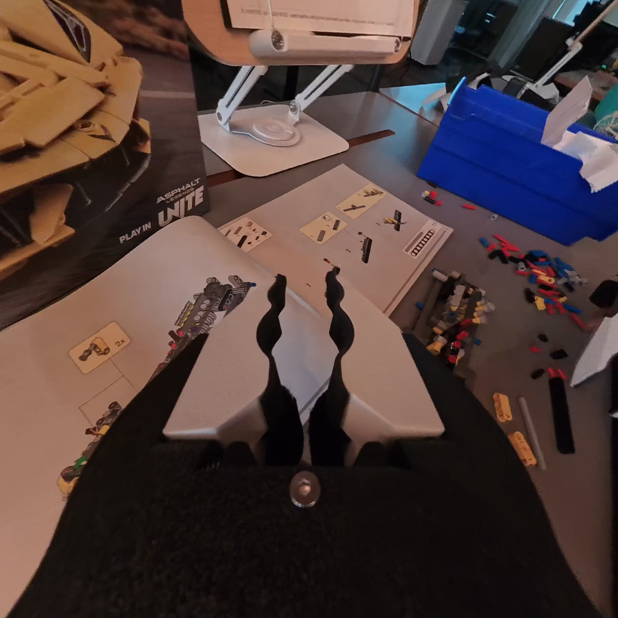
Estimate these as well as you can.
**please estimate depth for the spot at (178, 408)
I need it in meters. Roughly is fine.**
The camera is 0.07 m from the spot at (178, 408).

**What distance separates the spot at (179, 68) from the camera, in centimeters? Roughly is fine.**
Approximately 18 cm.

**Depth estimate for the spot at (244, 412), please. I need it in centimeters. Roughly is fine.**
7 cm.

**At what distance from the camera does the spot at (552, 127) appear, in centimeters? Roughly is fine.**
Somewhere near 31 cm.

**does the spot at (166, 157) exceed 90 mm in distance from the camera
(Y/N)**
Y.

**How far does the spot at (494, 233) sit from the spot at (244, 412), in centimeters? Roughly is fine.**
Roughly 46 cm.

